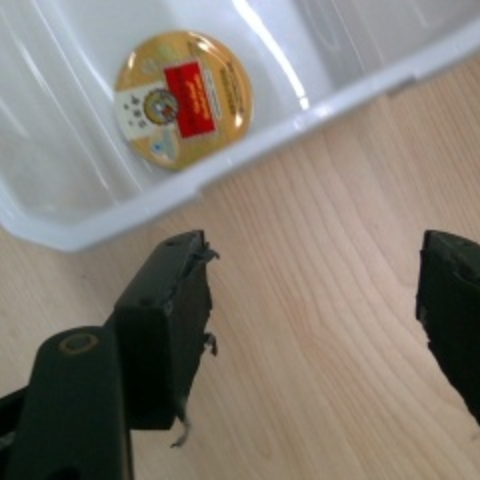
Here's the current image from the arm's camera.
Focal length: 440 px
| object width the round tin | 6.9 cm |
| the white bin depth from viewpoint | 24.2 cm |
